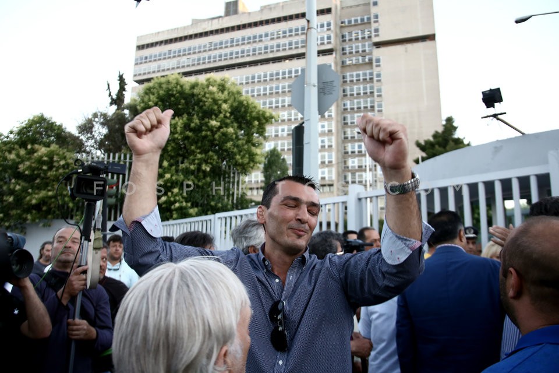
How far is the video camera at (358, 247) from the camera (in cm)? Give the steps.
Opposite edges: (343, 247), (373, 244)
Physical size ~ 27.8 cm
Size in the image = sqrt((373 - 343)**2 + (247 - 244)**2) = 30 px
Focal length ~ 410 px
Depth = focal length * physical size / size in the image = 410 * 27.8 / 30 = 379.9 cm
